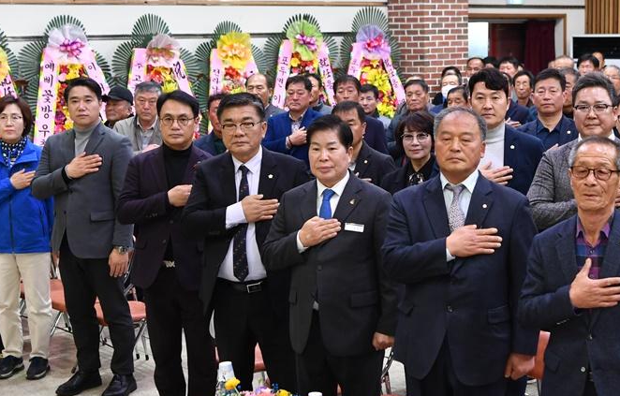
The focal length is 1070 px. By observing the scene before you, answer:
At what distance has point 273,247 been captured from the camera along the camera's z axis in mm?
4478

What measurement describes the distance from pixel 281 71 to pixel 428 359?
7.92m

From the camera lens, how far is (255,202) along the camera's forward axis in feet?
15.6

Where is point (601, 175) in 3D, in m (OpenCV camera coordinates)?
(0.93, -0.07, 3.38)

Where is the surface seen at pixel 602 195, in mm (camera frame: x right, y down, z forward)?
(941, -9, 3390)

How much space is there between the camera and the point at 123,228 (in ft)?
19.8

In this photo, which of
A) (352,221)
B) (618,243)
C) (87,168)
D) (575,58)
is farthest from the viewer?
(575,58)

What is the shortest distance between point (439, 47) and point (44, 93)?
16.2 feet

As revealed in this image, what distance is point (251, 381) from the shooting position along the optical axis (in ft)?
16.4

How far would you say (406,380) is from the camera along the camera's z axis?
3.95 m

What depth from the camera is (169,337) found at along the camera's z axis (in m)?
5.46

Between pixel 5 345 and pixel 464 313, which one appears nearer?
pixel 464 313

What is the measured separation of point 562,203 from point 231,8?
7.44 m

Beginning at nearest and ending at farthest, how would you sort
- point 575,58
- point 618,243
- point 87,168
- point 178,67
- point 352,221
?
1. point 618,243
2. point 352,221
3. point 87,168
4. point 178,67
5. point 575,58

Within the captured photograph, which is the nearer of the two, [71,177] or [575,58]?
[71,177]

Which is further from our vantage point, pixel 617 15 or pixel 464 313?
pixel 617 15

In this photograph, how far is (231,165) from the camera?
5.01m

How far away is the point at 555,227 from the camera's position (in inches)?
142

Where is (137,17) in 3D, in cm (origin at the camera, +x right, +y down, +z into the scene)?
(-173, -182, 1094)

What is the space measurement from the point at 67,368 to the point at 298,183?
8.92 ft

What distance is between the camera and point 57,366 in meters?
7.04

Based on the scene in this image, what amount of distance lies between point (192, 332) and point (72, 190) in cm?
128

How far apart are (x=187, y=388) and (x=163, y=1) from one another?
21.1 feet
